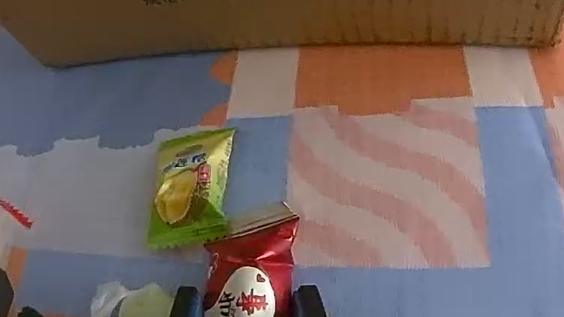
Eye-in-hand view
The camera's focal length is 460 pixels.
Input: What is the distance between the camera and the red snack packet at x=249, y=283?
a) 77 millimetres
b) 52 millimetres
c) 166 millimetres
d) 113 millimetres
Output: d
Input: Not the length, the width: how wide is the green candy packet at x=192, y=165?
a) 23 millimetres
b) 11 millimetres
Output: a
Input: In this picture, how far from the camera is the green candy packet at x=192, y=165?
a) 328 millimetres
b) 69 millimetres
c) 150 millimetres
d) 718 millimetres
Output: c
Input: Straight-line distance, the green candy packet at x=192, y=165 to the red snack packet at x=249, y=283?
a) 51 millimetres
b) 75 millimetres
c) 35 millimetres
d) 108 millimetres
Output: a
